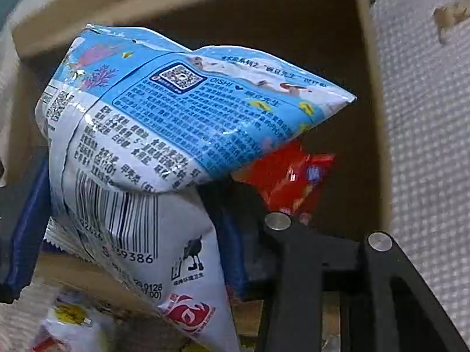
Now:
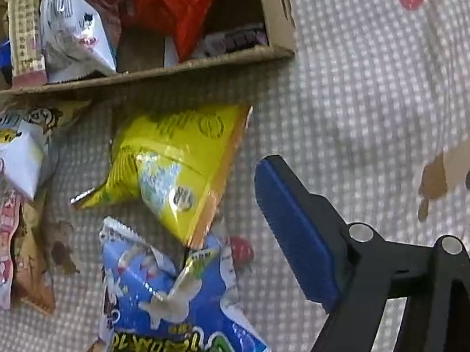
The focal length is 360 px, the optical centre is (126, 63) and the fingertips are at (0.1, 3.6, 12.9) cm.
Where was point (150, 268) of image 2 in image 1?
out of view
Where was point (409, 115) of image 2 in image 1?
out of view
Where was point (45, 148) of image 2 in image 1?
[113, 338]
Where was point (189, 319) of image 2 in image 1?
out of view
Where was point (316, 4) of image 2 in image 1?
[414, 224]
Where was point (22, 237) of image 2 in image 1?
out of view
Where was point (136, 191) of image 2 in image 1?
out of view
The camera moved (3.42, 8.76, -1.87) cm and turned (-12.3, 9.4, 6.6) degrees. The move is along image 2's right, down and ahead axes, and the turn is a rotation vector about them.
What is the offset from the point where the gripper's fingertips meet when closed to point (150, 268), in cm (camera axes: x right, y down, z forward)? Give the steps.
Same point in image 1: out of view, so can't triangulate
Estimated depth ≈ 16.2 cm
Right of the camera ≈ 1.2 cm
Down from the camera ≈ 10.5 cm
Offset = (right, down, depth) - fingertips = (1.2, 10.5, 16.2) - (0.1, 3.6, 12.9) = (1.1, 6.9, 3.3) cm
Between the fingers? no
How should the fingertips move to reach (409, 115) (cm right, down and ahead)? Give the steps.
Same point in image 1: out of view, so can't triangulate
Estimated depth ≈ 15.3 cm
Right of the camera ≈ 15.8 cm
Down from the camera ≈ 2.9 cm
Offset = (right, down, depth) - fingertips = (15.8, 2.9, 15.3) - (0.1, 3.6, 12.9) = (15.7, -0.7, 2.4) cm
Between the fingers? no
